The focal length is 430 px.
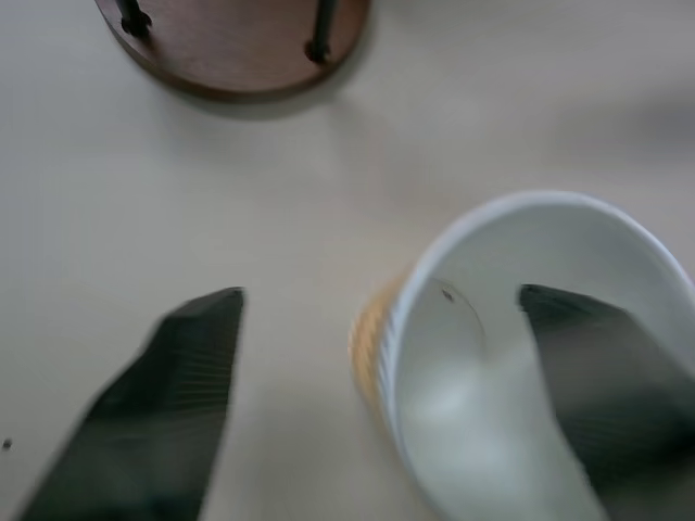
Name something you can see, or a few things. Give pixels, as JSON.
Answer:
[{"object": "cup", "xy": [478, 414]}]

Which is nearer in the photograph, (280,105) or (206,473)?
(206,473)

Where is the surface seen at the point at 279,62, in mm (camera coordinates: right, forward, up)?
(-23, 161, 75)

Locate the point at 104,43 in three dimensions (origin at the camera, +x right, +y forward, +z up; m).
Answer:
(-0.086, 0.155, 0.079)

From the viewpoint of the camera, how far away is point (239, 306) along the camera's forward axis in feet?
0.311

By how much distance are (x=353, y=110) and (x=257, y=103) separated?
0.123 ft

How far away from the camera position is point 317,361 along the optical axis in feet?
0.481

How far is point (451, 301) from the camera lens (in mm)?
159

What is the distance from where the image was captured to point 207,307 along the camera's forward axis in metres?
0.081

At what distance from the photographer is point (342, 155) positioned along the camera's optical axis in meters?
0.168

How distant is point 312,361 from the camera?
0.478ft

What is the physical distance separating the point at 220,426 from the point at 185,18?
144 mm

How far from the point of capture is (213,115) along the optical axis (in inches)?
6.31

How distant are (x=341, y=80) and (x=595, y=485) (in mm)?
155

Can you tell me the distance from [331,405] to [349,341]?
0.023 meters

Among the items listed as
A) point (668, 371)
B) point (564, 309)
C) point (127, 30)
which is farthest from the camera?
point (127, 30)

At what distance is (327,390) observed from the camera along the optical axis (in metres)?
0.144

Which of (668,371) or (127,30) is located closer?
(668,371)
